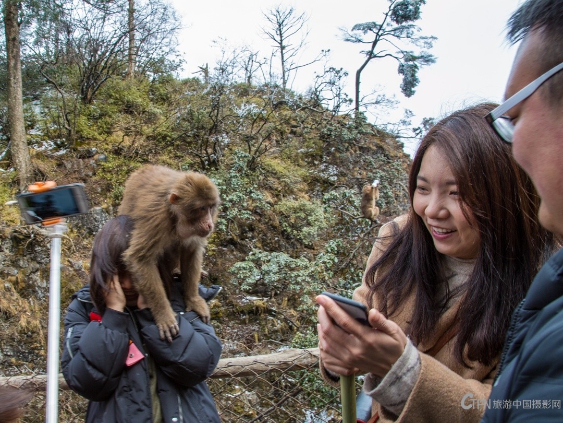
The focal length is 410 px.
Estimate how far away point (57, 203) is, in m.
1.562
